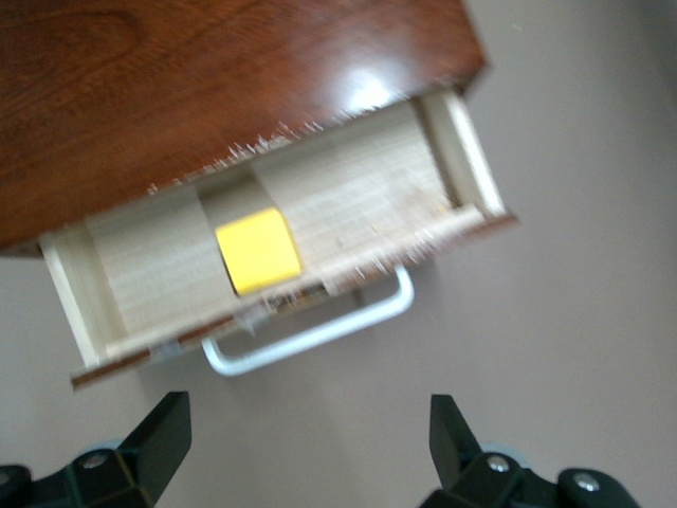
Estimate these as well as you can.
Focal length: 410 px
Looking at the image, how far left or right of the fingertips is the white handle at column 358, row 320? -> right by 0.025 m
How far to the left or right of where the gripper is pointing is the yellow block at column 257, row 243? -> left by 0.049 m
The drawer at column 374, row 193, left or right of the fingertips, and how much? -> right by 0.042 m
up or down, gripper frame, gripper line to the drawer at column 374, row 193, how far -> up by 0.091 m
